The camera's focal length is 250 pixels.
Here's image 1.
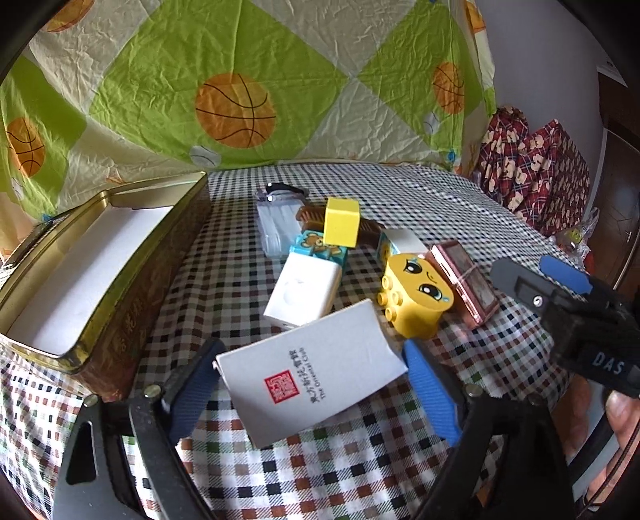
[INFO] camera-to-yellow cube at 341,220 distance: 6.7 inches.
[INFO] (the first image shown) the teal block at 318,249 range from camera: 7.1 inches.
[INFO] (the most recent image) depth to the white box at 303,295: 5.8 inches.
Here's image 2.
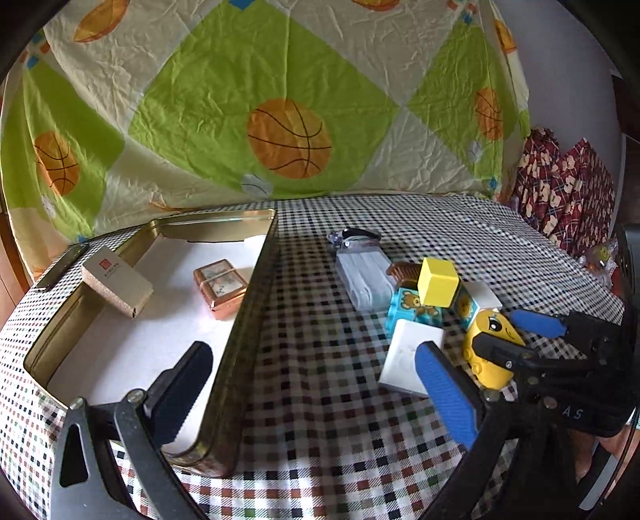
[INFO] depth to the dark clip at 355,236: 10.8 inches.
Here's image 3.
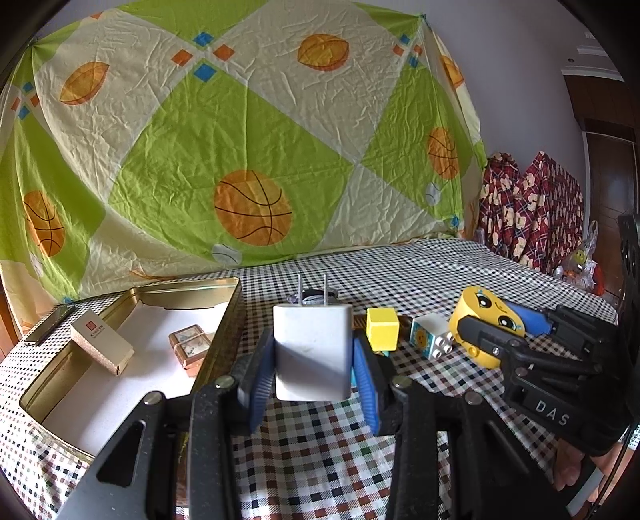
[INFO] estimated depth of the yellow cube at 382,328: 7.4 inches.
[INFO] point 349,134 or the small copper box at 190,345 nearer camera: The small copper box at 190,345.
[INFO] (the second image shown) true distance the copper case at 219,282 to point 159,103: 14.2 inches.
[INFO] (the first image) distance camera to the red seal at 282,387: 3.4 inches.
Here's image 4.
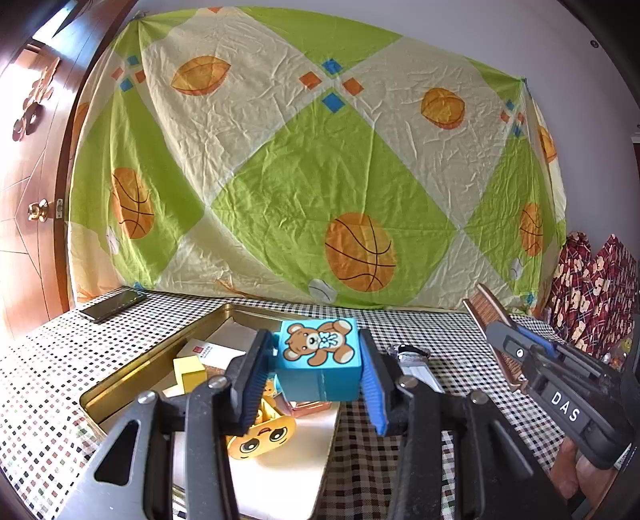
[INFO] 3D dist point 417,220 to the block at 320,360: 18.1 inches.
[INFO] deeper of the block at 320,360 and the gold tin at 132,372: The gold tin.
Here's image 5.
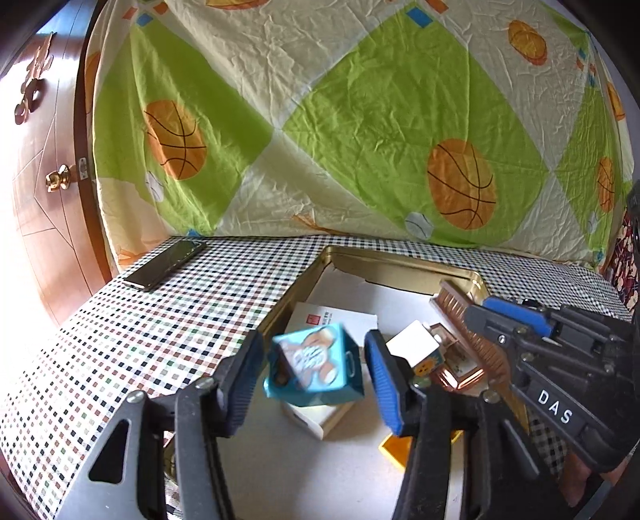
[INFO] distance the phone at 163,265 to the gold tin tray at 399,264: 13.9 inches.
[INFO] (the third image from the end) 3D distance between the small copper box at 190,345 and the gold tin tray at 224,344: 1.9 inches.
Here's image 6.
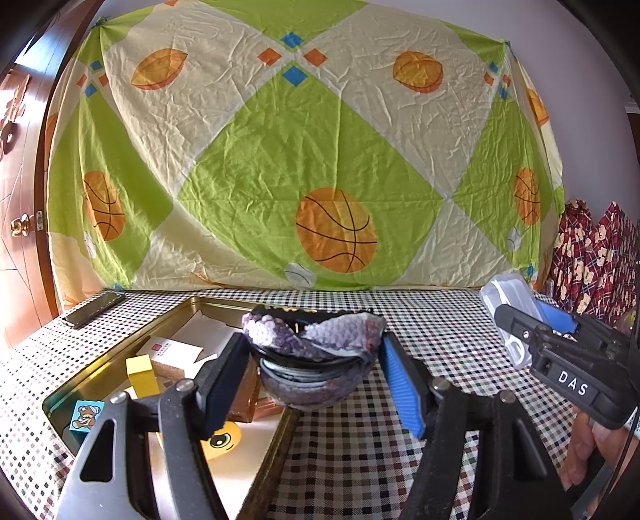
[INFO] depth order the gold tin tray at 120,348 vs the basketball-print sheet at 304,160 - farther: The basketball-print sheet.
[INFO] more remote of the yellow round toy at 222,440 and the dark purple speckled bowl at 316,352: The yellow round toy.
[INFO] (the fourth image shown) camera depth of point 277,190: 17.6 inches.
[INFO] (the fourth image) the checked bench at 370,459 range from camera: 6.4 inches.
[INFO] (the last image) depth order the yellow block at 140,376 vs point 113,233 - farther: Point 113,233.
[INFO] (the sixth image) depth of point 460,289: 20.0 inches.
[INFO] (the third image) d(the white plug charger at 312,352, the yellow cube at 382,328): 3.9 inches.
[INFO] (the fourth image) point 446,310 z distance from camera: 21.3 inches.
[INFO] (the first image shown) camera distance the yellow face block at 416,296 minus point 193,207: -3.4 inches.
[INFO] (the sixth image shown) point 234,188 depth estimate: 16.0 inches.
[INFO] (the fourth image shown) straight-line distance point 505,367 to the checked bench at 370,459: 5.3 inches.
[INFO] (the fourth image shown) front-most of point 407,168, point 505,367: Point 505,367.
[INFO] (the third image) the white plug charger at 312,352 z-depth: 4.2 inches.
